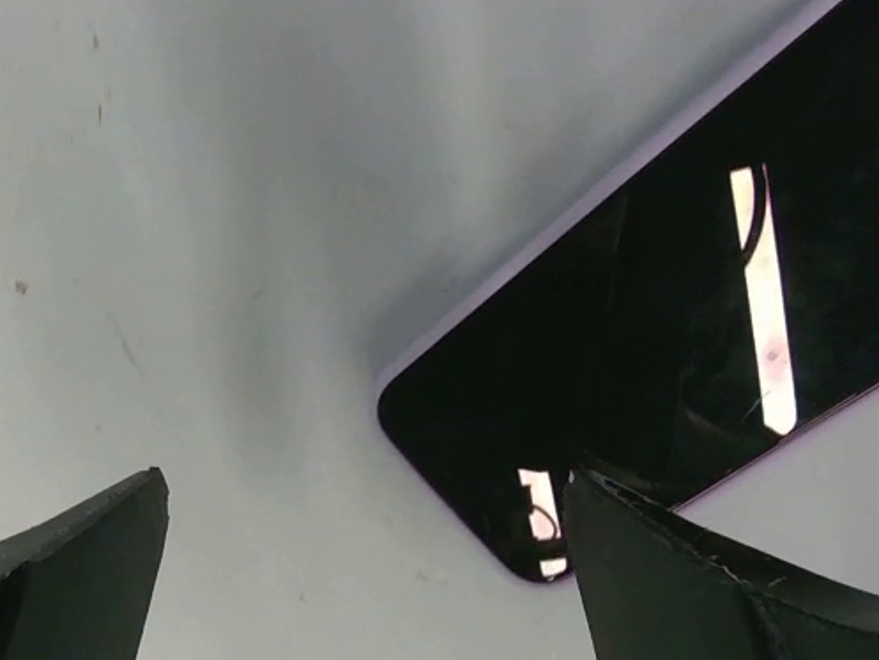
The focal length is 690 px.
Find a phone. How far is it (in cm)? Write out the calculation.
Location: (734, 285)
Endpoints: (620, 167), (830, 413)
Apparent size = √((830 - 620)² + (413 - 167)²) = 323 px
Actual size ≈ 7.2 cm
Distance = focal length × actual size / apparent size = 690 × 7.2 / 323 = 15.4 cm
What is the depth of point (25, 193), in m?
0.190
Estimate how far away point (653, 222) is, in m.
0.148
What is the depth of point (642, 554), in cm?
10.8
